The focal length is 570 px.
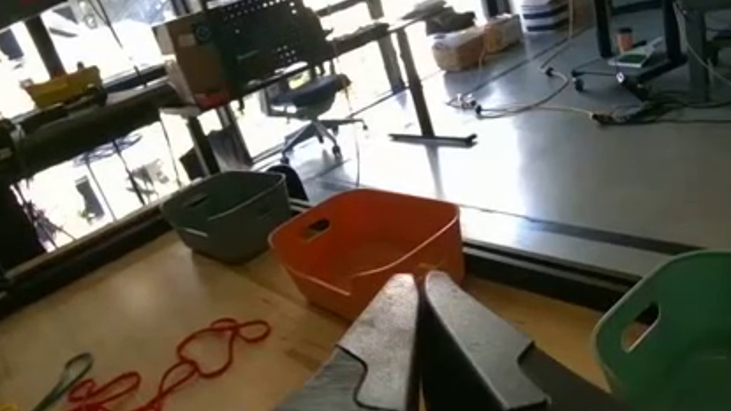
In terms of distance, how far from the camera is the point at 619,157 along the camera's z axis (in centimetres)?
258.5

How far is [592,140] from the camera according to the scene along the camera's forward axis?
2842mm

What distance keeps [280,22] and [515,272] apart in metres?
2.24

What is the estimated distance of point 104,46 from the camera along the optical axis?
10.942 ft

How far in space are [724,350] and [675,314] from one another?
0.03 meters

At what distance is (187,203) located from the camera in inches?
26.48

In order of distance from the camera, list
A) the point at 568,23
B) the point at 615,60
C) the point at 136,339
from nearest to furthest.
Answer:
the point at 136,339 < the point at 615,60 < the point at 568,23

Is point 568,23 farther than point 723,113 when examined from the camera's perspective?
Yes

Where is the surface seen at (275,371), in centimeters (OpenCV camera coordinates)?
(-6.3, 11.7, 40.4)

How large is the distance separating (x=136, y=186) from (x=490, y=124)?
210.9cm

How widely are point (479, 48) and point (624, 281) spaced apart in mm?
4636

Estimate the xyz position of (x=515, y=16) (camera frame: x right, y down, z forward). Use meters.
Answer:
(1.327, -1.670, 5.012)

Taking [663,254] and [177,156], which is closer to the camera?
[663,254]

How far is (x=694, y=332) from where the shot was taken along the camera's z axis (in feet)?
0.95

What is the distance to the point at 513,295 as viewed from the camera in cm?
40.0

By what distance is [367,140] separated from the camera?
3878mm

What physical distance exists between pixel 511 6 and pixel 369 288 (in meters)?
5.30

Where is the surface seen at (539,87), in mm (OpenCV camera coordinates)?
(1183, -801, 3845)

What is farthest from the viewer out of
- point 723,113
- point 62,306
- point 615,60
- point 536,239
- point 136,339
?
point 615,60

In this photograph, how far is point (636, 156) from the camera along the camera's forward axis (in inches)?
100.34

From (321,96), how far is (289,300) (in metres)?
3.12

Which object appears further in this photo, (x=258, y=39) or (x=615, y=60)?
(x=615, y=60)

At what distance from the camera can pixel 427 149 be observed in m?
3.50
